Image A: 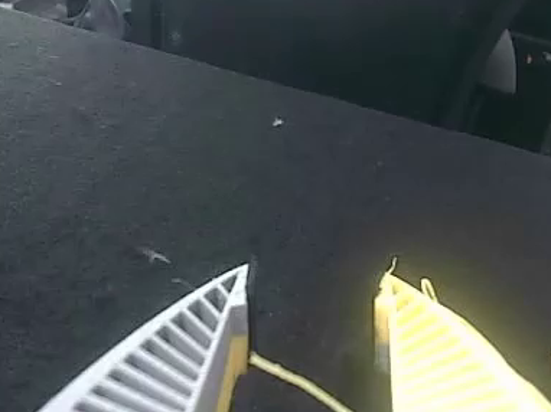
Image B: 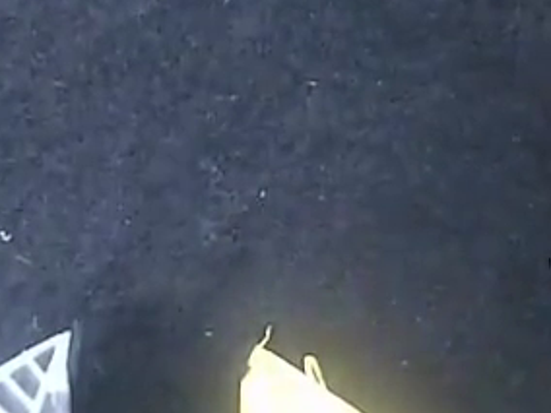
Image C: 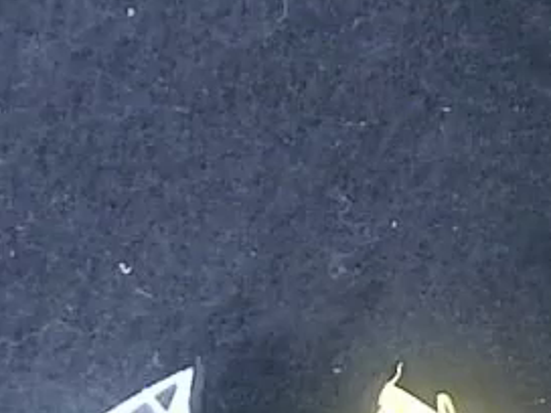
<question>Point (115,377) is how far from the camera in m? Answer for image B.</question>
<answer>0.133 metres</answer>
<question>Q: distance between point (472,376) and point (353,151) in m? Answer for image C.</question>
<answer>0.039 metres</answer>
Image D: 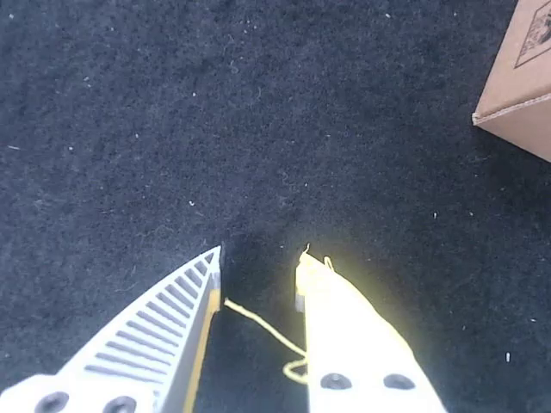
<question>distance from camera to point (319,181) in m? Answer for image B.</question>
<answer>0.143 metres</answer>
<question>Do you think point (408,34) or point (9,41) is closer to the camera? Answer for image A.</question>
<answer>point (9,41)</answer>
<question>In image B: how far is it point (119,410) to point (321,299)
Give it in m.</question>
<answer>0.036 metres</answer>
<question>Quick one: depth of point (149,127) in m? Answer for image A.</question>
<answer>0.424 metres</answer>
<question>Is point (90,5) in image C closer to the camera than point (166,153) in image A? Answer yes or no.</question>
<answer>yes</answer>
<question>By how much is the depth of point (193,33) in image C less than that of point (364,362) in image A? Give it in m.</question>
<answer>0.147 metres</answer>
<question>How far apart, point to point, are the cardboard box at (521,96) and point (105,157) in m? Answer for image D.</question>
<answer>0.132 metres</answer>
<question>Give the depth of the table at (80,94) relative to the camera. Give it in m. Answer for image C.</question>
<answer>0.139 metres</answer>
